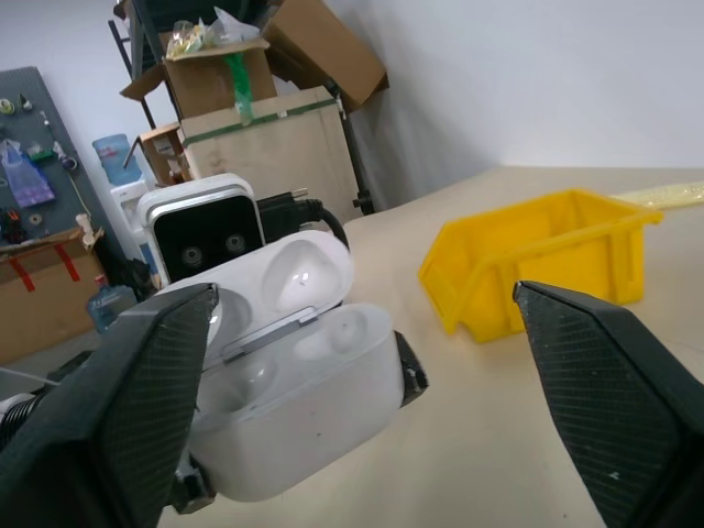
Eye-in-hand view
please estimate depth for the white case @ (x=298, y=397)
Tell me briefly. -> It's 8.9 centimeters away.
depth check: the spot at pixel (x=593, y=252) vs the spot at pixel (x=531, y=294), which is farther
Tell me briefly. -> the spot at pixel (x=593, y=252)
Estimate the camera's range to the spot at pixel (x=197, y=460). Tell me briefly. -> About 9.8 centimeters from the camera.
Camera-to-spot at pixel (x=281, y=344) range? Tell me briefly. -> 11.2 centimeters.
